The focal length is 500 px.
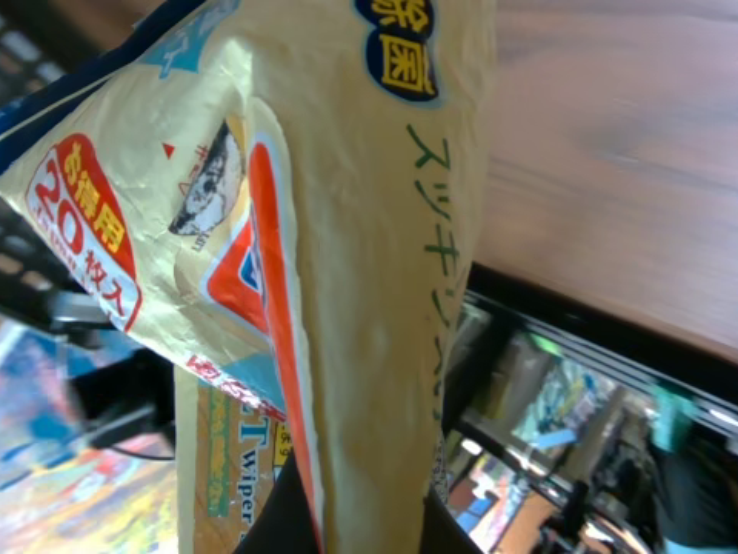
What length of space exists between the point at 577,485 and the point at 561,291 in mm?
1099

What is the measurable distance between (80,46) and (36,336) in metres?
0.65

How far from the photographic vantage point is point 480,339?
38.0 cm

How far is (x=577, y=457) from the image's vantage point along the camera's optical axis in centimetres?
126.7

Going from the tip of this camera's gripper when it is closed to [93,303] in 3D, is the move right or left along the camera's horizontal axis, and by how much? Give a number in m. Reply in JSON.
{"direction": "left", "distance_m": 0.220}

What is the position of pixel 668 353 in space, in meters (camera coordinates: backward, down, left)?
(-0.288, 0.043, -0.167)

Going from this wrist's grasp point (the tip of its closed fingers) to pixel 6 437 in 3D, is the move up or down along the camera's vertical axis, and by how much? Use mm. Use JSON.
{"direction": "down", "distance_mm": 281}

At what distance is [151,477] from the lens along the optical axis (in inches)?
47.91

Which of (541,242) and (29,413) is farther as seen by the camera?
(29,413)

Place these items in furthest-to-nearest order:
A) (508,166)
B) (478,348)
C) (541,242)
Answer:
(478,348)
(541,242)
(508,166)

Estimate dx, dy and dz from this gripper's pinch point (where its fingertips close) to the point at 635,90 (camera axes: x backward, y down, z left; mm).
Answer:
(-63, -92, -88)

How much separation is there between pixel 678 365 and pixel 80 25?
0.56 meters

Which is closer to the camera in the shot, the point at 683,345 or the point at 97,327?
the point at 683,345

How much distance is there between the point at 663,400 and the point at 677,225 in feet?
0.49

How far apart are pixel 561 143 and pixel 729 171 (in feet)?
0.18

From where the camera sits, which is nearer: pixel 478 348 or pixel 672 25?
pixel 672 25

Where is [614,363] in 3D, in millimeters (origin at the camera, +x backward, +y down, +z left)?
(-319, 54, -152)

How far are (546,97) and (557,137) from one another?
20 millimetres

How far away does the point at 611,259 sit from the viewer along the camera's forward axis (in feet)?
0.83

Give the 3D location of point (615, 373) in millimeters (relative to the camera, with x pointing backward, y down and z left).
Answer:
(-328, 61, -157)

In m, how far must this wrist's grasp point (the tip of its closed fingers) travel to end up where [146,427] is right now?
0.44

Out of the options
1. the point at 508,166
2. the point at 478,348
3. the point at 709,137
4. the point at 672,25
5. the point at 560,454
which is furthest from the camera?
the point at 560,454

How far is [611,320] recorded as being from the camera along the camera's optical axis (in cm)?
31.3

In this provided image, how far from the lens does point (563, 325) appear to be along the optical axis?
331 mm

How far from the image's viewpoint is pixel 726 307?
0.755 feet

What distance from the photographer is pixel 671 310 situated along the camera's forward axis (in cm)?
26.0

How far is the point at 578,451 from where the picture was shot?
127.2 centimetres
